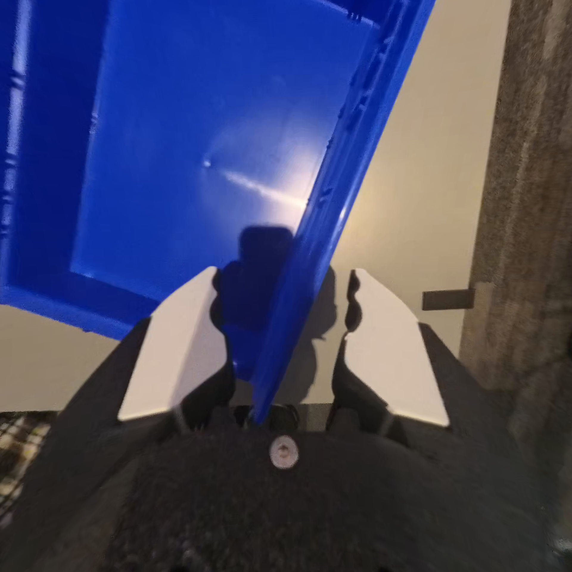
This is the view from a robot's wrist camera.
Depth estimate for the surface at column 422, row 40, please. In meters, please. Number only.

0.177

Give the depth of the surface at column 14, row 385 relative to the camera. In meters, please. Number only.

0.252

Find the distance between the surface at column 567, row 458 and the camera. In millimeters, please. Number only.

1173

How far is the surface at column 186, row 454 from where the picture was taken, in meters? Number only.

0.049

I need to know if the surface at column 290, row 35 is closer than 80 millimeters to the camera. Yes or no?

No.

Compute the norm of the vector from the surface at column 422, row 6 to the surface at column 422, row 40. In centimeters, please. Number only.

11.7

